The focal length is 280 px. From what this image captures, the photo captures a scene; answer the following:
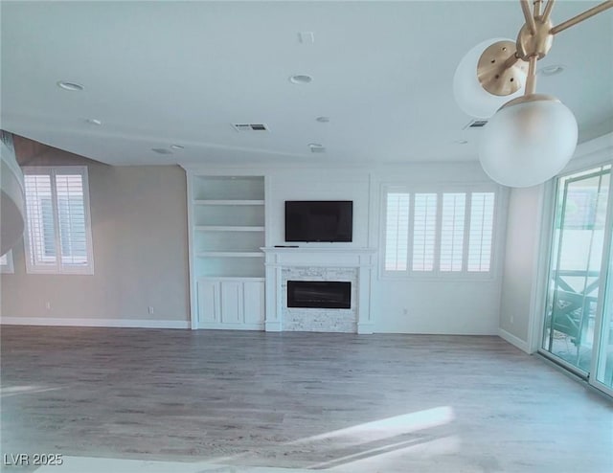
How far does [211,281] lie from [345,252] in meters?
2.40

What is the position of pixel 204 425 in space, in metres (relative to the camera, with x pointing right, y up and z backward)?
(-0.92, -1.71, -2.54)

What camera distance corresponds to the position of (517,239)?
4.28 meters

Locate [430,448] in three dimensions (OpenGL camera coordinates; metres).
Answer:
(1.01, -1.73, -2.29)

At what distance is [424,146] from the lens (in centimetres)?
365

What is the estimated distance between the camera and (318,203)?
15.4 ft

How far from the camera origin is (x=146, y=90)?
7.21 feet

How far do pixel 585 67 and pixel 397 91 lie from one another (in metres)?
1.20

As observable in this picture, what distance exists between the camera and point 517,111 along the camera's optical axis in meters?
0.63

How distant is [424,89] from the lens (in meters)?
2.16

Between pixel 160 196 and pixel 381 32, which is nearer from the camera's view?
pixel 381 32

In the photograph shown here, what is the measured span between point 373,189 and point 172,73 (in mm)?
3435

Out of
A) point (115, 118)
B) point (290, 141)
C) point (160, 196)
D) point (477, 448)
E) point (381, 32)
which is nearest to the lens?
point (381, 32)

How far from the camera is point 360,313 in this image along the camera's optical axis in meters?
4.75

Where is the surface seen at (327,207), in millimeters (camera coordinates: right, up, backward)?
(346, 490, -4707)

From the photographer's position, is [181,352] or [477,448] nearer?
[477,448]

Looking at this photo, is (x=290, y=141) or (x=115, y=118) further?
(x=290, y=141)

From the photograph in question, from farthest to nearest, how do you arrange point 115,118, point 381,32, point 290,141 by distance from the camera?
1. point 290,141
2. point 115,118
3. point 381,32

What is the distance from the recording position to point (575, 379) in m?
3.29

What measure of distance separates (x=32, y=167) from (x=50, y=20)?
190 inches

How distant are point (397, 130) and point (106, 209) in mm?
4925

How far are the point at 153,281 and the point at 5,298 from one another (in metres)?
2.75

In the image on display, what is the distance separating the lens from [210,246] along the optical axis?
5238mm
